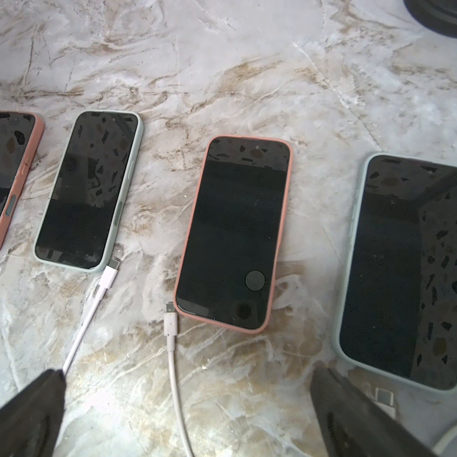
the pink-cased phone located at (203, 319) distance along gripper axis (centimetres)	9
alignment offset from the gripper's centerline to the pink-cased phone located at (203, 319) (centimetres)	1 right; 5 down
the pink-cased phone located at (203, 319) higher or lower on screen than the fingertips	higher
